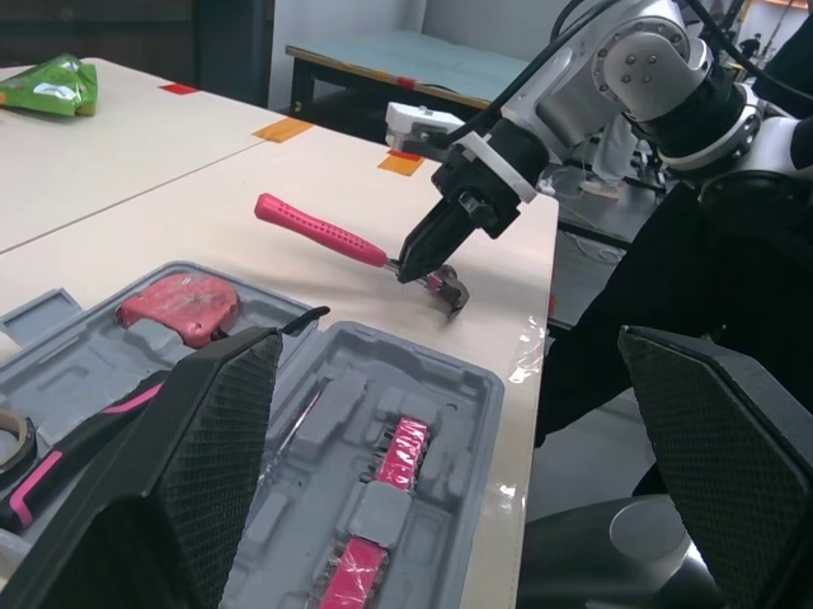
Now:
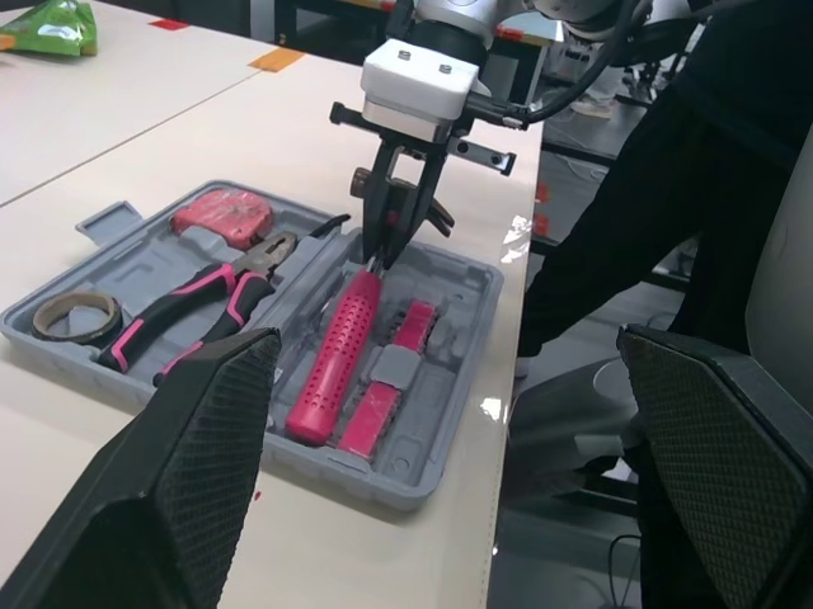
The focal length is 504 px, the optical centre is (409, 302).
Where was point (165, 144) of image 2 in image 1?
[142, 214]
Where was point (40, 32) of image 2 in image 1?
[35, 90]
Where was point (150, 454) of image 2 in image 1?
on the gripper
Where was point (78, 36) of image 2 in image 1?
[75, 96]
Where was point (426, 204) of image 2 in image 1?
moved
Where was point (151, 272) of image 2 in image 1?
[86, 377]
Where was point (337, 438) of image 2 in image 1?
out of view
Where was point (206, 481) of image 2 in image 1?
on the gripper
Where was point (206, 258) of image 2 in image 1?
[156, 359]
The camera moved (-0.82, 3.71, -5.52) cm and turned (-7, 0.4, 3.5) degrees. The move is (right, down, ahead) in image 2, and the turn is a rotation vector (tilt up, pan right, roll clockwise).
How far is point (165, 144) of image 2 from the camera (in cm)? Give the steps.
Match in image 1: (142, 214)
Lens distortion: small
Corrected for the turn = (142, 214) rotated by (7, -0.4, -3.5) degrees = (123, 166)
Disparity in x = 123 - 165 = -42 px
Pixels from centre = 123 - 409 = -286 px
Depth = (focal length × move right - pixels from centre × move ahead) / disparity = (504 × (-0.82) - (-286) × (-5.52)) / (-42) = (-413.28 - 1578.72) / (-42) = -1992 / (-42) = 47.4 cm
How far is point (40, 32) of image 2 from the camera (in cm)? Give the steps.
Match in image 1: (35, 90)
Lens distortion: small
Corrected for the turn = (35, 90) rotated by (7, -0.4, -3.5) degrees = (-8, 37)
Disparity in x = -8 - 40 = -48 px
Pixels from centre = -8 - 409 = -417 px
Depth = (focal length × move right - pixels from centre × move ahead) / disparity = (504 × (-0.82) - (-417) × (-5.52)) / (-48) = (-413.28 - 2301.84) / (-48) = -2715.12 / (-48) = 56.6 cm
